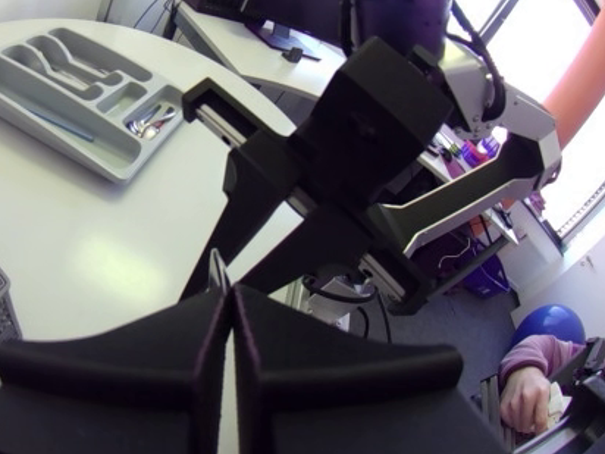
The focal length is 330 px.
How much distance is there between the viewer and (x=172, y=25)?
118.6cm

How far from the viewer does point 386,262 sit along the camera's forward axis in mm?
161

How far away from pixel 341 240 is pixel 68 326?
287 millimetres

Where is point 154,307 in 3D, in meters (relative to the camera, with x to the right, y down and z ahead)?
(-0.159, 0.092, 0.334)

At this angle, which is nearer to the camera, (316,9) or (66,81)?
(66,81)

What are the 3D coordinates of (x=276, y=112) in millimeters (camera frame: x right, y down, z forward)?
(-58, -287, 802)

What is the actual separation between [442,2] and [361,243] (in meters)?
0.121

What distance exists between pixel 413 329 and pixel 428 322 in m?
0.189

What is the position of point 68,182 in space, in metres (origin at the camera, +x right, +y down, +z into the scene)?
(-0.299, -0.055, 0.350)

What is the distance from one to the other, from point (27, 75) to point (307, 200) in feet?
1.664

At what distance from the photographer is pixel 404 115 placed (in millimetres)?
105

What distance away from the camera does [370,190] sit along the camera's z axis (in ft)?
0.482

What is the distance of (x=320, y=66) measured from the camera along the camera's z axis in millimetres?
1346

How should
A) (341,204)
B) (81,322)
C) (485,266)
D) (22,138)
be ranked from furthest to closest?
(485,266), (22,138), (81,322), (341,204)

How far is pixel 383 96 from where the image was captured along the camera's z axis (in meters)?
0.104

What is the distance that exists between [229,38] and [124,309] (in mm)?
1026

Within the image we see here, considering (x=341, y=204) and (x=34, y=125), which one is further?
(x=34, y=125)

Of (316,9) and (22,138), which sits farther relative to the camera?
(316,9)

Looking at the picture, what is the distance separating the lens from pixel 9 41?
16.33 inches

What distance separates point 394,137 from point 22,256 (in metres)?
0.368

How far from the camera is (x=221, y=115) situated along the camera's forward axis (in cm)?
15.8

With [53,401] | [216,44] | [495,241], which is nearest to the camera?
[53,401]

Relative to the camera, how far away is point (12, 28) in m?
0.439
